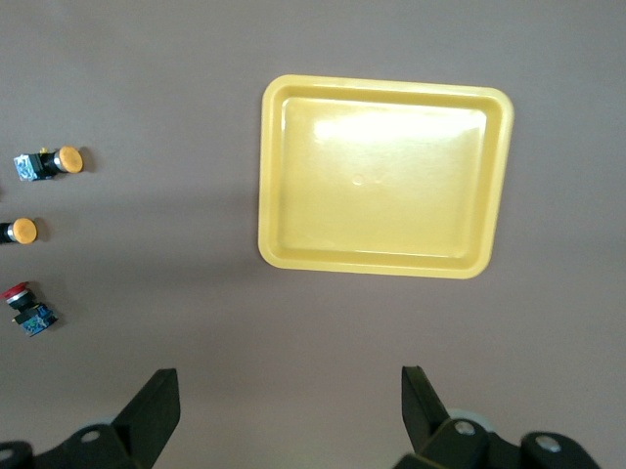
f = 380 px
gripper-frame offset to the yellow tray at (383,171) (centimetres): right: 11.3 / up: 10.8 / forward: 39.4
